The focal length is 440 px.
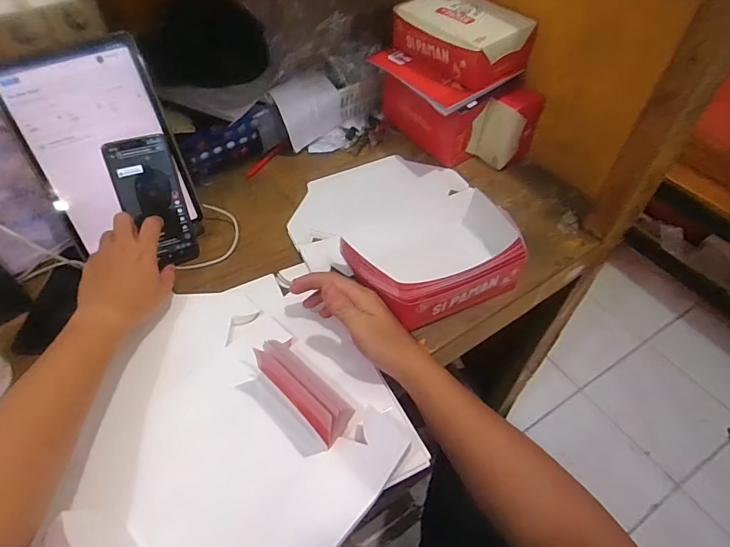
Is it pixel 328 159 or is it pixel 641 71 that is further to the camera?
pixel 328 159

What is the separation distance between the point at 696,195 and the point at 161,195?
1.280 meters

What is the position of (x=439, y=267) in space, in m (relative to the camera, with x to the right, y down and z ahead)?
(0.096, -0.009, 0.590)

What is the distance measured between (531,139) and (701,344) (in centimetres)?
104.7

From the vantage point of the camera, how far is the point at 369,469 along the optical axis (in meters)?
0.405

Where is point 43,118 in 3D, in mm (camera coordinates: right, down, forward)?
(-384, -184, 490)

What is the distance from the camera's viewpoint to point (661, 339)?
1365 millimetres

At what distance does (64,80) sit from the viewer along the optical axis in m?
0.489

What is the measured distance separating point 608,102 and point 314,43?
1.458 ft

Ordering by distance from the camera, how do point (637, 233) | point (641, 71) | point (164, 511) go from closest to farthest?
point (164, 511) < point (641, 71) < point (637, 233)

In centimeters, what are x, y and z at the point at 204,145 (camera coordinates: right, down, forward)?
(-26.1, -20.8, 68.5)

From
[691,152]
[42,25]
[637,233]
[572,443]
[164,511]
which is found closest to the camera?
[164,511]

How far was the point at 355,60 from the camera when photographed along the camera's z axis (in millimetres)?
736

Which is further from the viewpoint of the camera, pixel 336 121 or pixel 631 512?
pixel 631 512

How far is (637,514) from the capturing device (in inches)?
46.67

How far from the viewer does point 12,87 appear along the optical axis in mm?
463

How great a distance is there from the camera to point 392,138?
78.0cm

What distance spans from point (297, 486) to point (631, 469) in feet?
3.693

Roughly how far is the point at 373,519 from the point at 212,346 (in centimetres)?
77.4

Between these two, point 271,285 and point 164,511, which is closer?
point 164,511

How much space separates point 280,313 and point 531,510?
325 millimetres

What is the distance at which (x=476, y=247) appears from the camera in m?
0.594

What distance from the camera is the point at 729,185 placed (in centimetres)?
107.4
